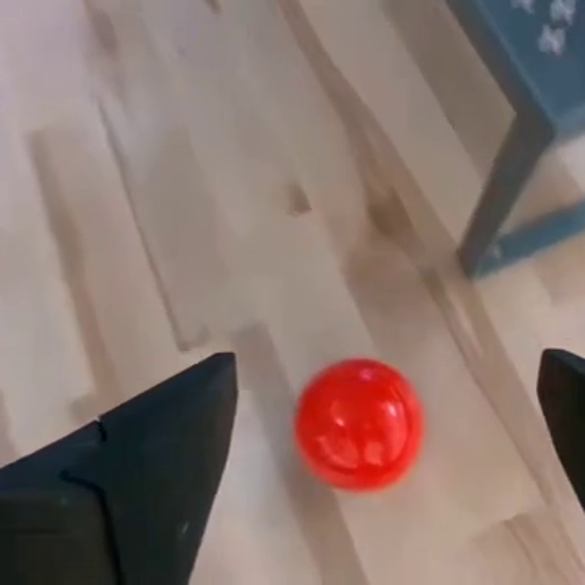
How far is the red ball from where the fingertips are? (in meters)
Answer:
0.102
